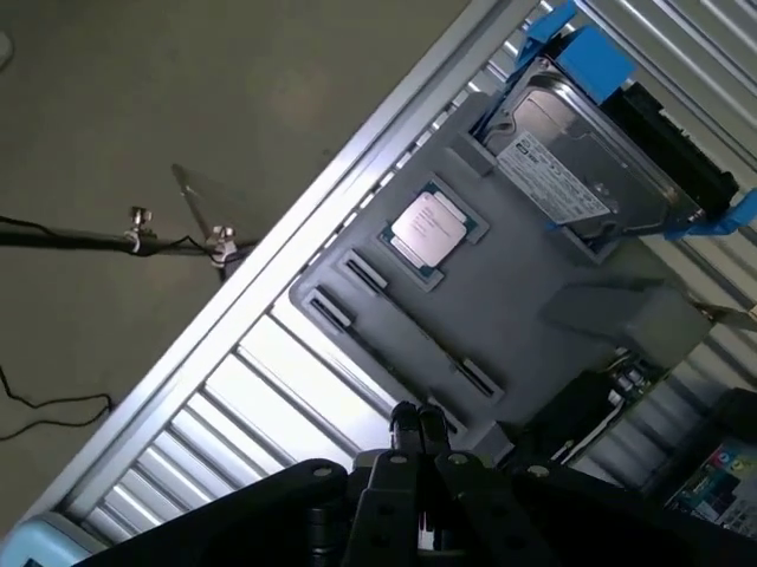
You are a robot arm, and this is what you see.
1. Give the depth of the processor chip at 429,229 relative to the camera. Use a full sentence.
The camera sees the processor chip at 429,229 at a depth of 322 millimetres.
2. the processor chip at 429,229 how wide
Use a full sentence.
From the image, the width of the processor chip at 429,229 is estimated at 49 millimetres.
